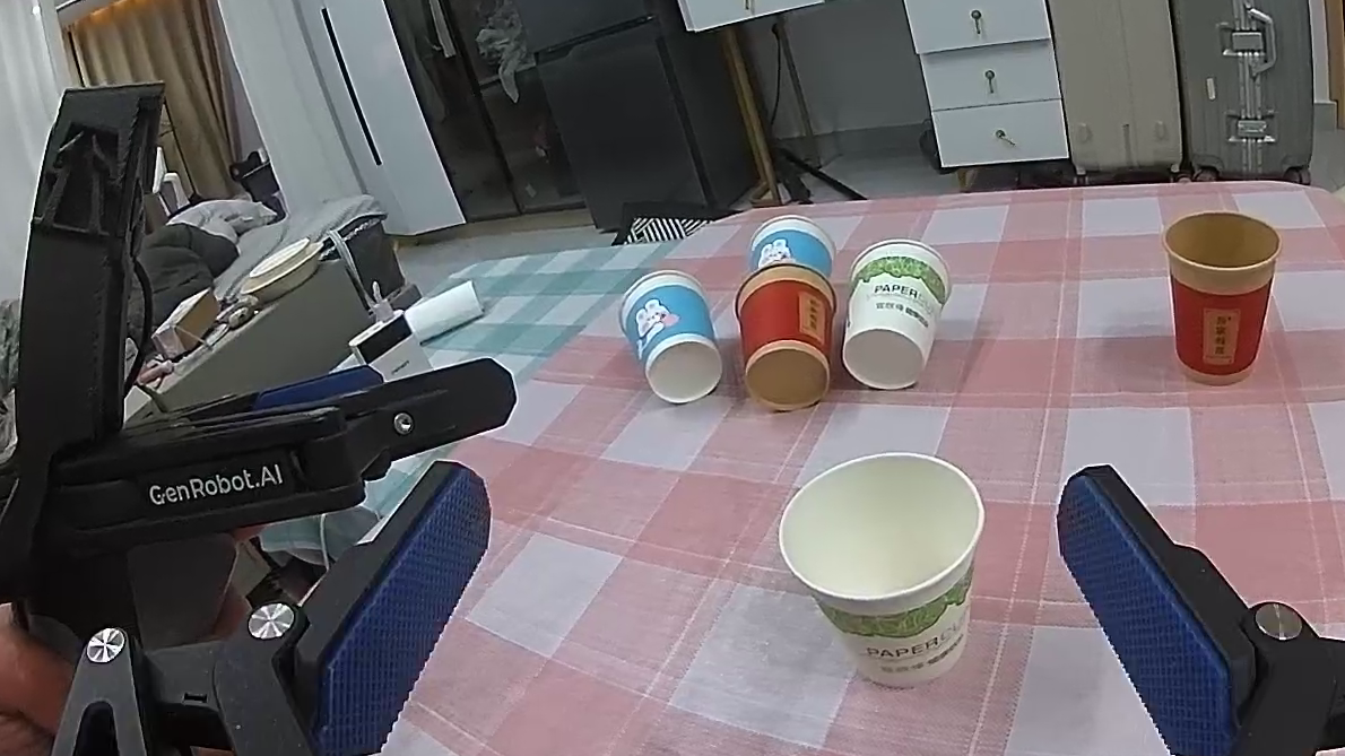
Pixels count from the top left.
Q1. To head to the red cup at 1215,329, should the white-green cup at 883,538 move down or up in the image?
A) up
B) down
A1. A

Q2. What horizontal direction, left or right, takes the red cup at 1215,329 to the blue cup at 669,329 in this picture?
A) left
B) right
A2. A

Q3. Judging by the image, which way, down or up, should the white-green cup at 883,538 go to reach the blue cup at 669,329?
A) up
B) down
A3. A

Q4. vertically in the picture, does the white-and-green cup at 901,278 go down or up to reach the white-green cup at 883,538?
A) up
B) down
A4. B

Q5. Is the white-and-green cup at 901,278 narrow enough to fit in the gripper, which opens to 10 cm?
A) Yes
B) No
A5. A

